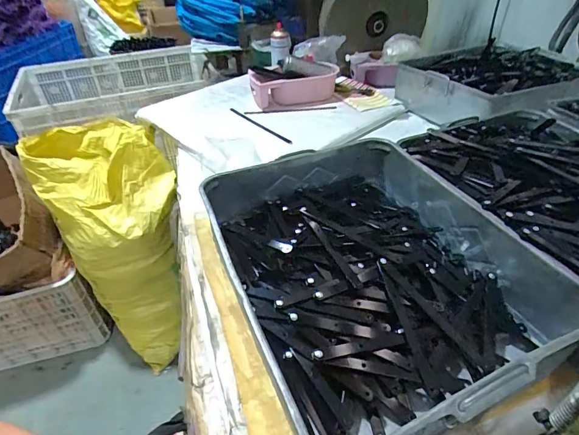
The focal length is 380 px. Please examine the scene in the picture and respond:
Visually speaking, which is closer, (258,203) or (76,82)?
(258,203)

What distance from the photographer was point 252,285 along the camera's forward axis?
60.4 cm

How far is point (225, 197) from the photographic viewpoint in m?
0.734

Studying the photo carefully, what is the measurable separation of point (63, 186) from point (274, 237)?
2.493 feet

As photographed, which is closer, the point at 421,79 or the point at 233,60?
the point at 421,79

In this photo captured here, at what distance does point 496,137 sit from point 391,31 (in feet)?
2.887

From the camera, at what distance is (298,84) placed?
3.986 feet

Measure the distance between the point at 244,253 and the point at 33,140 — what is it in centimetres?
101.3

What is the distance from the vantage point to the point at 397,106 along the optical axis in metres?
1.275

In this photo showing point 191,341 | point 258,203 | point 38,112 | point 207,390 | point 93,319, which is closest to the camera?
point 207,390

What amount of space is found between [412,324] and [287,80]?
880mm

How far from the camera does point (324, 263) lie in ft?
2.032

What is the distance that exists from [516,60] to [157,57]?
193.5 centimetres

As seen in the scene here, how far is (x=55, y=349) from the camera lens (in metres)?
1.462

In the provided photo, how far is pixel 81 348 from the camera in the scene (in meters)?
1.498

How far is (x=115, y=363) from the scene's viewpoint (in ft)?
4.738

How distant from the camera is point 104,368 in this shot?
143.2 centimetres

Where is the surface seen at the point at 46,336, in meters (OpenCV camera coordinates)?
(-0.895, 0.440, 1.409)

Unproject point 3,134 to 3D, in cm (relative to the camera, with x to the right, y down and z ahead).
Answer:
(-173.2, -50.5, 232.0)

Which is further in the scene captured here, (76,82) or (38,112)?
(76,82)

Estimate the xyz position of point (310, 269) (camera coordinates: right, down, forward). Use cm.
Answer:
(3.4, 8.3, 61.5)

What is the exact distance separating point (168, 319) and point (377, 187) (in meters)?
0.916

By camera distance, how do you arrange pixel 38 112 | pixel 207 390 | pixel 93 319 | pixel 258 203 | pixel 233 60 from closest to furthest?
1. pixel 207 390
2. pixel 258 203
3. pixel 93 319
4. pixel 38 112
5. pixel 233 60
